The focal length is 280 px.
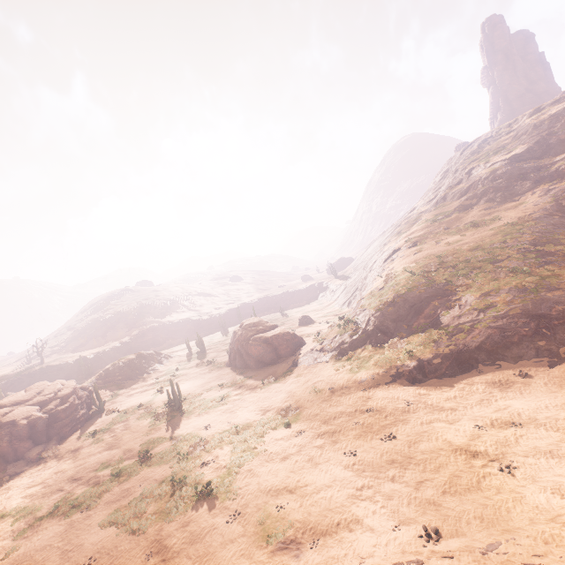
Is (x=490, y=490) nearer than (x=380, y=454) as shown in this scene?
Yes

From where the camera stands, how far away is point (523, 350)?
17.4 m

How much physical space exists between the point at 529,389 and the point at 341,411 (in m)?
10.3

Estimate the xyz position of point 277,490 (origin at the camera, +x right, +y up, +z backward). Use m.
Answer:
(-0.23, -9.86, -13.40)

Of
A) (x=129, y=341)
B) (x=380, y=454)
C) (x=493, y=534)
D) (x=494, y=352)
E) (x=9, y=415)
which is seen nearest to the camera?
(x=493, y=534)

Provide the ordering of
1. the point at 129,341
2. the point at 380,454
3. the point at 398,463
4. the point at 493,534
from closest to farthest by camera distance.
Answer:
the point at 493,534 < the point at 398,463 < the point at 380,454 < the point at 129,341

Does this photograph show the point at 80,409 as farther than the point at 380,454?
Yes

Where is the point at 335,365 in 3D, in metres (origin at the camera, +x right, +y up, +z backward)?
(4.54, -7.02, -24.03)

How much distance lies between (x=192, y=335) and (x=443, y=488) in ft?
219

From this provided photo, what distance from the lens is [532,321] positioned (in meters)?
18.2

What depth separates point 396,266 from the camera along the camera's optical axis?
33.4 m

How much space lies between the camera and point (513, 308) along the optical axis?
19.5m

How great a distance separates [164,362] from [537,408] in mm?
47994

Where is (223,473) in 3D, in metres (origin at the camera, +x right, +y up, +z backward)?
(-3.28, -10.67, -15.77)

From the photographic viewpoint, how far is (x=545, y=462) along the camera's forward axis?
10.9m

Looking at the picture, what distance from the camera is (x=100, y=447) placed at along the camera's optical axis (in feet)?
77.2

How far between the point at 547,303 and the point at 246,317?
64.8m

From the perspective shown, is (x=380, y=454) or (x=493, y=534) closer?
(x=493, y=534)

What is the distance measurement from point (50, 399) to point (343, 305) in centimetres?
4281

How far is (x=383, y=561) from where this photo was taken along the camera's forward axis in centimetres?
874

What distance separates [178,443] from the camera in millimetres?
20438

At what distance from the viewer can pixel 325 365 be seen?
81.7 feet

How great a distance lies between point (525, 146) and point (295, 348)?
46490 mm
